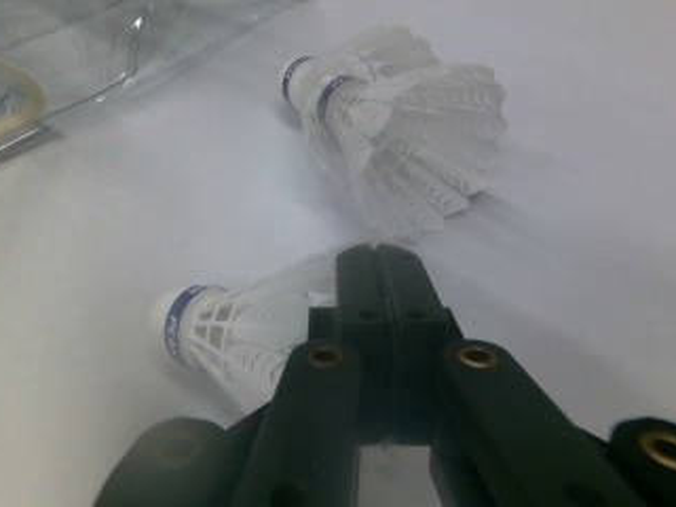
The point at (203, 191) is at a depth of 0.201 m.
The point at (237, 178) is at a depth of 0.204 m.
The point at (30, 391) is at a depth of 0.150 m.
The point at (510, 233) is at a depth of 0.173 m.
The point at (9, 322) is at a depth of 0.167 m.
The point at (548, 51) is at a depth of 0.241 m.
